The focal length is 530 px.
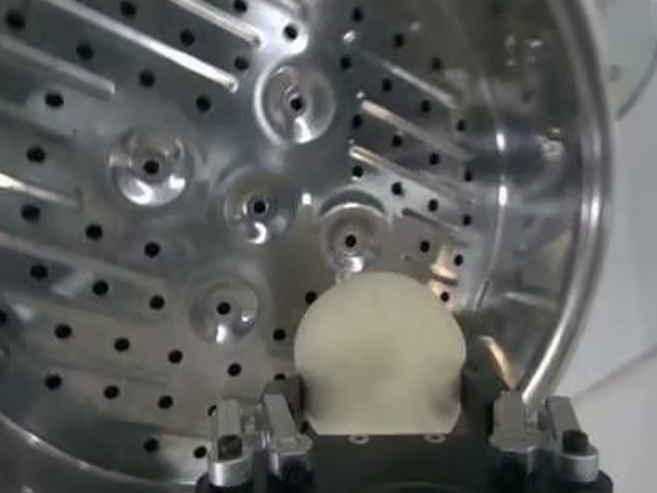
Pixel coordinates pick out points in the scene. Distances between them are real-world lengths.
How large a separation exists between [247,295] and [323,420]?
0.071 metres

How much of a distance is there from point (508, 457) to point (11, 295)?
199mm

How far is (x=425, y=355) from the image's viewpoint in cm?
22.5

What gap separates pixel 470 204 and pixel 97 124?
0.609 ft

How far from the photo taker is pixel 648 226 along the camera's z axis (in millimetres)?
554

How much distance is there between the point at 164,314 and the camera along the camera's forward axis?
0.244 meters

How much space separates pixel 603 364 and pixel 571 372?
0.046m

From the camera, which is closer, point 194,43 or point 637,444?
point 194,43

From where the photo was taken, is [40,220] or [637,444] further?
[637,444]

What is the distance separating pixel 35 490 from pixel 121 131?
0.146 meters

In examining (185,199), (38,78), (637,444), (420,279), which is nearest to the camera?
(38,78)

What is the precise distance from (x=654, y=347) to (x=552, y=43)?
19.37 inches

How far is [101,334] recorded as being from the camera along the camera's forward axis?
236 millimetres

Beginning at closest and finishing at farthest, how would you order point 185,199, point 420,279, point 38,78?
point 38,78 → point 185,199 → point 420,279

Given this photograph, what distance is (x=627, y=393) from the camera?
0.545 metres

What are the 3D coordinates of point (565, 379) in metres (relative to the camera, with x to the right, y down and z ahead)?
(0.252, 0.141, 0.540)

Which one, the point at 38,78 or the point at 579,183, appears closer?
the point at 38,78

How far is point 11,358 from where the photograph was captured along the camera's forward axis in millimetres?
223

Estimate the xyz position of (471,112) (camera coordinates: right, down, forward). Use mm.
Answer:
(76, -71, 277)

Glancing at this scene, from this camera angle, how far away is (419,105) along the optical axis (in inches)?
10.64

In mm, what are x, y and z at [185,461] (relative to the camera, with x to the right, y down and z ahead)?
(-70, 106, 260)

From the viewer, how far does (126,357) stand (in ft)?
0.790

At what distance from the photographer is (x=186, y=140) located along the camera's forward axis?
0.235 metres
